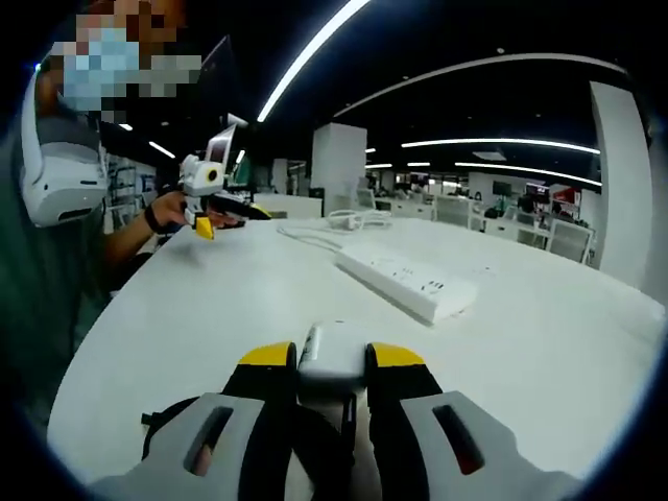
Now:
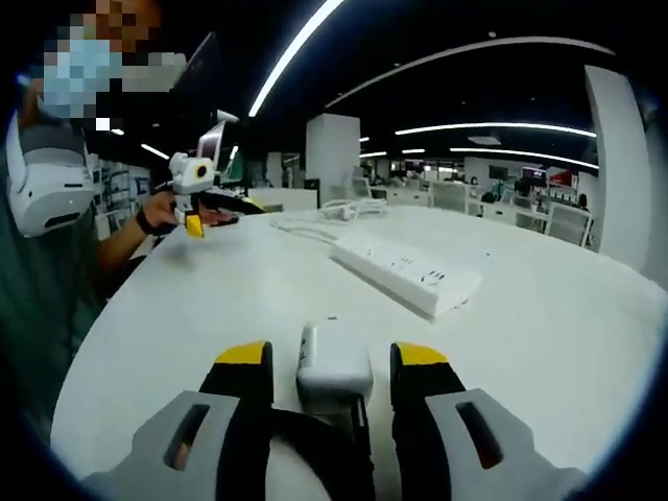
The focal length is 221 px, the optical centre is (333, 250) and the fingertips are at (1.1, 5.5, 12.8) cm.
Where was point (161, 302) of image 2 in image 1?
[169, 298]
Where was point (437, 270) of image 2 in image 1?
[437, 280]
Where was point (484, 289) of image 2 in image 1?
[482, 300]
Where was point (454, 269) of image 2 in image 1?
[452, 280]
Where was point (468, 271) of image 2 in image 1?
[465, 282]
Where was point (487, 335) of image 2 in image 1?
[482, 343]
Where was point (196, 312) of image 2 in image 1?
[204, 310]
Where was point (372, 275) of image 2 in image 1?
[374, 282]
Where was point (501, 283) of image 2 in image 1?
[498, 295]
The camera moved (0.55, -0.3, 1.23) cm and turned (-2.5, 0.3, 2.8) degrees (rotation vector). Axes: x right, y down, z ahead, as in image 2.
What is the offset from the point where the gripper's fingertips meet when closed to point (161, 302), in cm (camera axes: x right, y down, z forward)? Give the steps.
Match in image 1: (169, 298)
Lens distortion: too large to triangulate
Depth by eye ≈ 18.2 cm
Right of the camera ≈ -18.8 cm
Down from the camera ≈ 5.6 cm
Offset = (right, down, depth) − fingertips = (-18.8, 5.6, 18.2) − (1.1, 5.5, 12.8) = (-19.9, 0.1, 5.4) cm
Between the fingers? no
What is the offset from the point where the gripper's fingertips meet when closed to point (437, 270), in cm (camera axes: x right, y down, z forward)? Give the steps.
Match in image 1: (437, 280)
Lens distortion: small
Without the rotation = (437, 280) rotated by (2.5, -0.3, -2.8) degrees = (436, 265)
Shift in y = 265 − 270 = -5 px, too small to triangulate
Depth by eye ≈ 21.0 cm
Right of the camera ≈ 10.9 cm
Down from the camera ≈ 2.1 cm
Offset = (right, down, depth) − fingertips = (10.9, 2.1, 21.0) − (1.1, 5.5, 12.8) = (9.8, -3.4, 8.2) cm
Between the fingers? no
